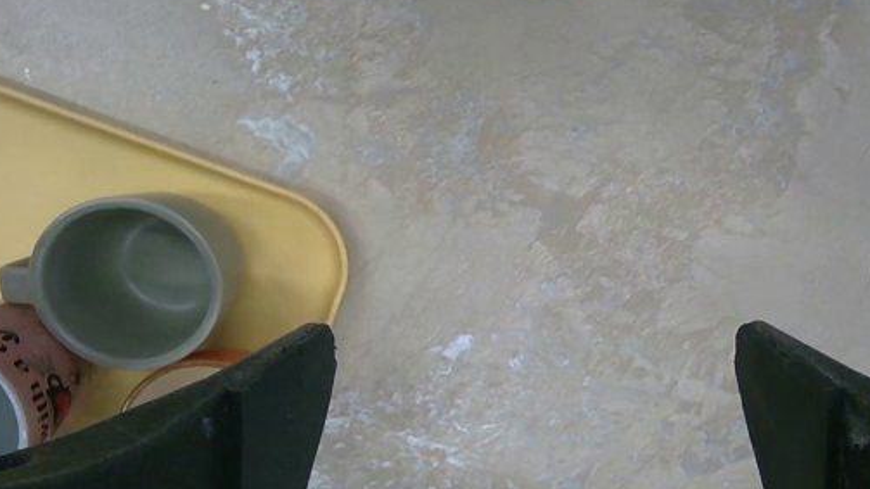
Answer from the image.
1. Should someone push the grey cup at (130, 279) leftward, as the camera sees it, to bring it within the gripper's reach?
no
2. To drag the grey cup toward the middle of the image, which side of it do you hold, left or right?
right
